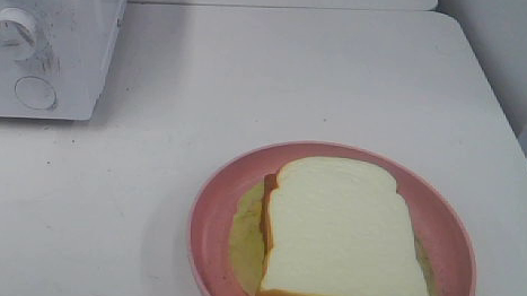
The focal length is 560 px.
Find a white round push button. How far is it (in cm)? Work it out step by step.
Location: (35, 94)
Edge pixels: (15, 93), (55, 93)
Span in the image = 55 − 15 = 40 px
Actual span ≈ 3.7 cm
Distance = focal length × actual span ÷ span in the image = 560 × 3.7 ÷ 40 = 51.8 cm
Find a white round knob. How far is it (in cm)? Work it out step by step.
Location: (12, 32)
Edge pixels: (3, 52), (28, 13)
Span in the image = √((28 − 3)² + (52 − 13)²) = 46 px
Actual span ≈ 3.7 cm
Distance = focal length × actual span ÷ span in the image = 560 × 3.7 ÷ 46 = 45.0 cm
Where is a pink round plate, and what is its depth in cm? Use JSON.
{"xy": [439, 229], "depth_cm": 43.6}
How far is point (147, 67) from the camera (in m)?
0.612
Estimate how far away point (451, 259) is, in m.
0.422
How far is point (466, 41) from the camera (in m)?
0.650
